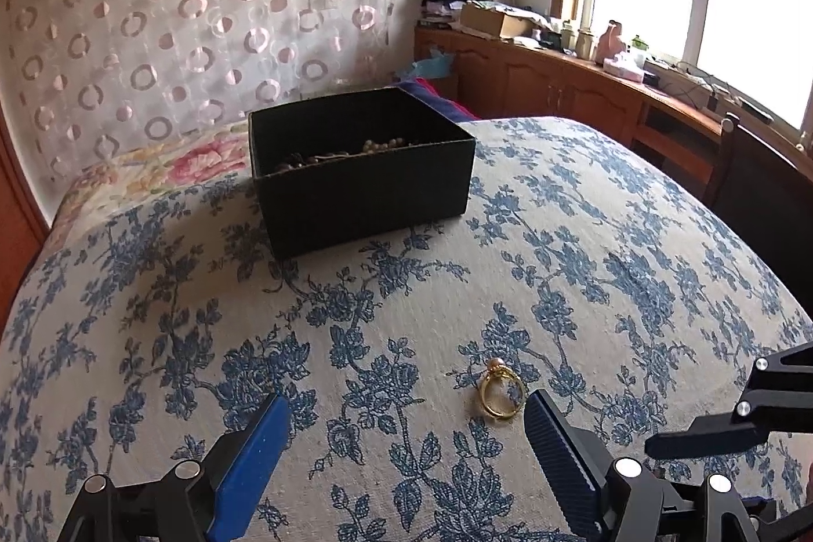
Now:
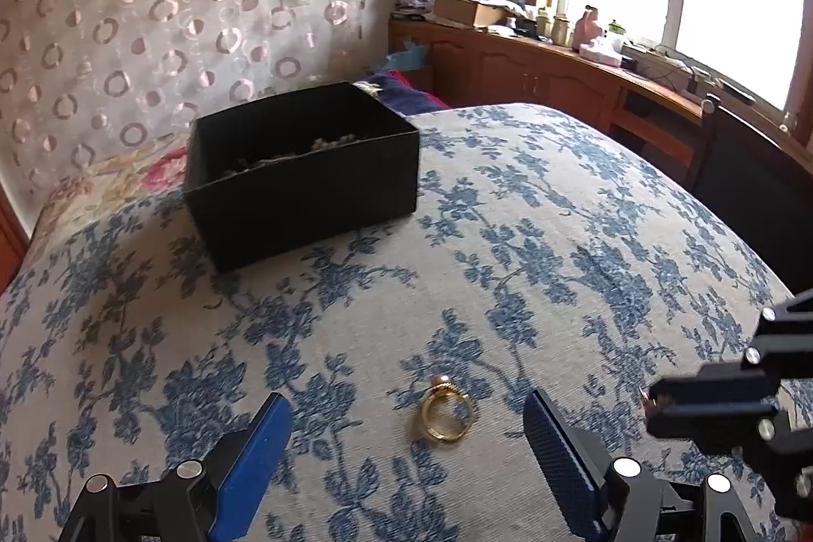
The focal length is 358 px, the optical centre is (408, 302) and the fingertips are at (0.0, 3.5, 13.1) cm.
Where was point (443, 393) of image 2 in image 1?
[499, 375]
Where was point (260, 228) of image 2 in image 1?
[323, 219]
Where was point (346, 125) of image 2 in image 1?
[398, 129]
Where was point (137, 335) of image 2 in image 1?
[191, 315]
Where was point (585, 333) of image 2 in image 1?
[617, 330]
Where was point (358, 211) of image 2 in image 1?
[411, 210]
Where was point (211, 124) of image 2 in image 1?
[266, 119]
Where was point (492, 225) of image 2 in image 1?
[533, 230]
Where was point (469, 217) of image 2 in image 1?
[512, 221]
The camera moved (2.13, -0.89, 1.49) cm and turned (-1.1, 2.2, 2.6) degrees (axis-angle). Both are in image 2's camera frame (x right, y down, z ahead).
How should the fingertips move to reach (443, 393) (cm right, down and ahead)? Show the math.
In image 1: (499, 375)
Lens distortion: small
Corrected for the turn = (499, 375) rotated by (1.1, -2.2, -2.6) degrees = (487, 363)
Disparity in x = 487 - 443 = 44 px
Pixels from centre = 487 - 408 = 79 px
Depth = (focal length * move right - pixels from centre * move ahead) / disparity = (358 * 2.13 - 79 * 1.49) / 44 = (762.54 - 117.71) / 44 = 644.83 / 44 = 14.7 cm
Right of the camera = (x - centre x) * depth / focal length = (443 - 408) * 14.7 / 358 = 1.4 cm
Down from the camera = (y - centre y) * depth / focal length = (393 - 302) * 14.7 / 358 = 3.7 cm
From the fingertips = (right, down, depth) - fingertips = (1.4, 3.7, 14.7) - (0.0, 3.5, 13.1) = (1.4, 0.2, 1.6) cm
Would closing now pinch that exact spot? maybe
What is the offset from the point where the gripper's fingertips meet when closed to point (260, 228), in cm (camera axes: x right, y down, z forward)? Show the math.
In image 1: (323, 219)
Lens distortion: too large to triangulate
Depth ~ 17.4 cm
Right of the camera ~ -7.8 cm
Down from the camera ~ -3.9 cm
From the fingertips = (right, down, depth) - fingertips = (-7.8, -3.9, 17.4) - (0.0, 3.5, 13.1) = (-7.8, -7.4, 4.3) cm
Would closing now pinch that exact spot? no
